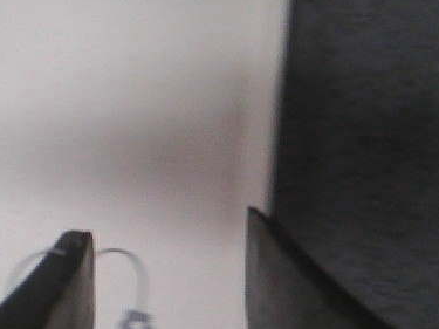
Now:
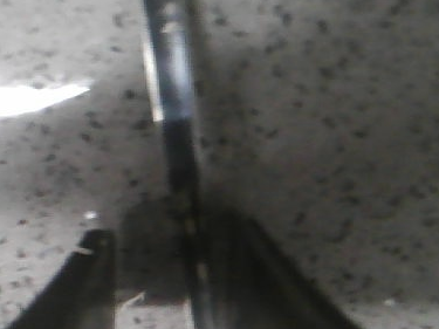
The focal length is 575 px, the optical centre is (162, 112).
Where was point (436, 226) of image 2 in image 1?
out of view
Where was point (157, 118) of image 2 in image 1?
out of view
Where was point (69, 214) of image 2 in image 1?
out of view
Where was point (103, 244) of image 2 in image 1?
on the gripper
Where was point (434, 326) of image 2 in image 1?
out of view
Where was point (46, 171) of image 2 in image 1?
out of view
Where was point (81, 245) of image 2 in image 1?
on the gripper
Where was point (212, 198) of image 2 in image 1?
out of view
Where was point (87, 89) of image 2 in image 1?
out of view
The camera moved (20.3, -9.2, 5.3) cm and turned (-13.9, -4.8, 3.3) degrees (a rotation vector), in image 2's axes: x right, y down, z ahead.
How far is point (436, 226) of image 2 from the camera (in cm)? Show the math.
In image 1: out of view, so can't triangulate
Depth by eye ≈ 12.3 cm
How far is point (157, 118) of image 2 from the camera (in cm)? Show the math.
In image 1: out of view, so can't triangulate
Depth by eye ≈ 11.9 cm
